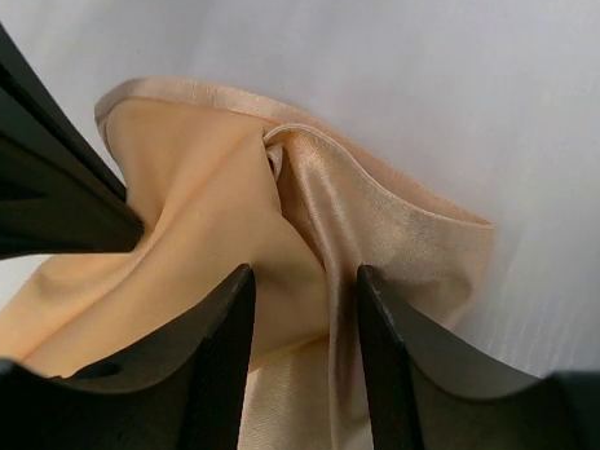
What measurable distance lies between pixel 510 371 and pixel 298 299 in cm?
7.8

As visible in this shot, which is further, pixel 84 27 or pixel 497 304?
pixel 84 27

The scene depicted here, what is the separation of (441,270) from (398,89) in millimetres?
62

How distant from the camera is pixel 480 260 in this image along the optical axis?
0.138 meters

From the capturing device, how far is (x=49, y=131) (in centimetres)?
12.2

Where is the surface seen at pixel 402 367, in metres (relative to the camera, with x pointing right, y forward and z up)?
(0.016, 0.081, -0.023)

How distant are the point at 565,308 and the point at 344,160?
72mm

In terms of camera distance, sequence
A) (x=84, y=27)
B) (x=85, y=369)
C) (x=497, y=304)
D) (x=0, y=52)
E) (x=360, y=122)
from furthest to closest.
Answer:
(x=84, y=27) > (x=360, y=122) > (x=497, y=304) > (x=0, y=52) > (x=85, y=369)

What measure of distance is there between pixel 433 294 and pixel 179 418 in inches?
3.43

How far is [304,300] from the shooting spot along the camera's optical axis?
146 millimetres

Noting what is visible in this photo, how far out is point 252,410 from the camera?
148 mm

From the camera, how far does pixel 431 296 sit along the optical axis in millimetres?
138

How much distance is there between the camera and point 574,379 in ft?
0.111

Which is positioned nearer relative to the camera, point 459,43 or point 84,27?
point 459,43

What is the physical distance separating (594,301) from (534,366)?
2.3 cm

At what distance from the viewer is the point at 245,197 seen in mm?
151

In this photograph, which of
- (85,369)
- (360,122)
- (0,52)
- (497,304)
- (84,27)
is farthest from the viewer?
(84,27)

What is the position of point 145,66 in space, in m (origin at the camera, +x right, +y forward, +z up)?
(-0.063, 0.207, 0.065)

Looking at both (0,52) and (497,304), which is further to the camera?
(497,304)

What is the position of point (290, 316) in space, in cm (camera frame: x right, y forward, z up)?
(-0.3, 14.7, -2.6)

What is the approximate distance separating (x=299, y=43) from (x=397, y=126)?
0.050 meters

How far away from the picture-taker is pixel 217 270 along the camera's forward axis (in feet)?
0.504

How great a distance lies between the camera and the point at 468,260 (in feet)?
0.450
